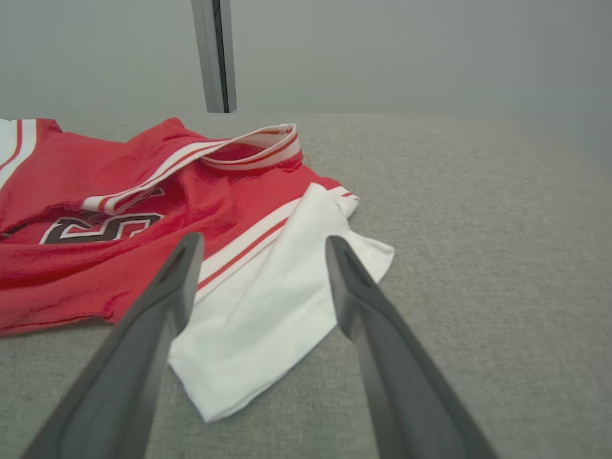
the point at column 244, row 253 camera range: 171 mm
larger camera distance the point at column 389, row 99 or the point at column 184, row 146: the point at column 389, row 99
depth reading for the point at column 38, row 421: 112 mm
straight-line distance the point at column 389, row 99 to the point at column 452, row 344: 599 mm
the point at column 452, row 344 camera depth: 157 mm
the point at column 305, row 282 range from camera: 156 mm
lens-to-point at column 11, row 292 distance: 134 mm
